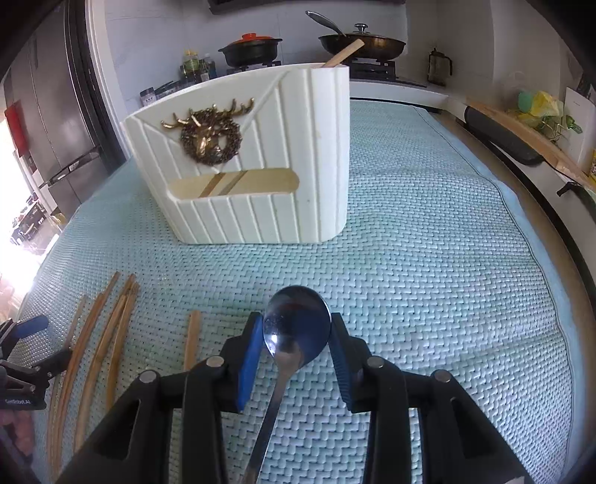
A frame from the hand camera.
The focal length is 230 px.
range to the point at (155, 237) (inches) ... 8
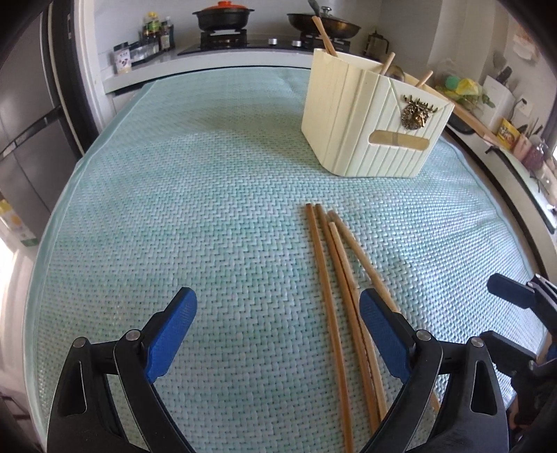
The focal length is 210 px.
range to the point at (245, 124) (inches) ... 11
